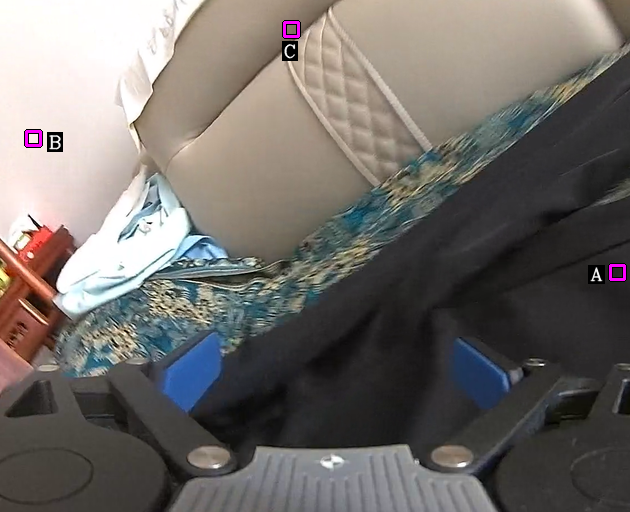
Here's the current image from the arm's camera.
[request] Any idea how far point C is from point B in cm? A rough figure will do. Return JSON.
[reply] {"value_cm": 93}
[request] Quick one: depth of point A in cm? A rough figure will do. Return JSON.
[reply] {"value_cm": 16}
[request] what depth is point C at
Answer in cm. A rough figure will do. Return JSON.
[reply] {"value_cm": 49}
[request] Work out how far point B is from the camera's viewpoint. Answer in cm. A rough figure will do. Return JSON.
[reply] {"value_cm": 98}
